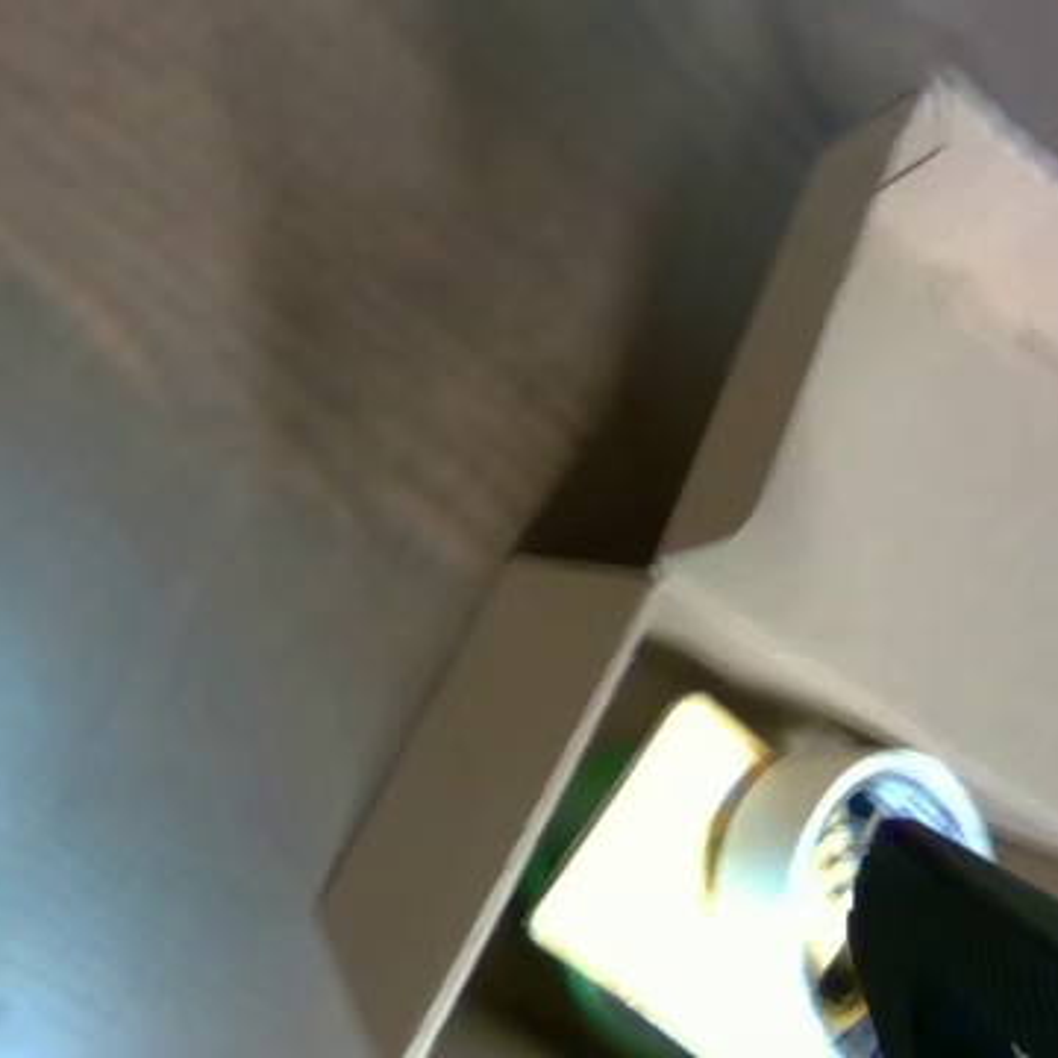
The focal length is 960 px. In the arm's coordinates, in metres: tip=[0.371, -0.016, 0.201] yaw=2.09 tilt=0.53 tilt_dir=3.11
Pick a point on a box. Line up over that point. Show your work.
Box: pixel (997, 562)
Going straight down, the gripper lands at: (205, 629)
Error right in the image ≈ 0.204 m
Error up in the image ≈ 0.025 m
Image right, in the arm's axes = (cos(yaw), sin(yaw)) = (cos(2.09), sin(2.09)) = (-0.496, 0.868)
Image up, in the arm's axes = (-sin(yaw), cos(yaw)) = (-0.868, -0.496)
Move = error right * image right + error up * image up = 0.204 * (-0.496, 0.868) + 0.025 * (-0.868, -0.496) = (-0.123, 0.165) m
New position = tip + move = (0.371, -0.016) + (-0.123, 0.165) = (0.248, 0.149) m
Length of the move = sqrt((-0.123)^2 + 0.165^2) = 0.206 m
Lined up already (within 0.02 m)? 0.206 >= 0.02, so no
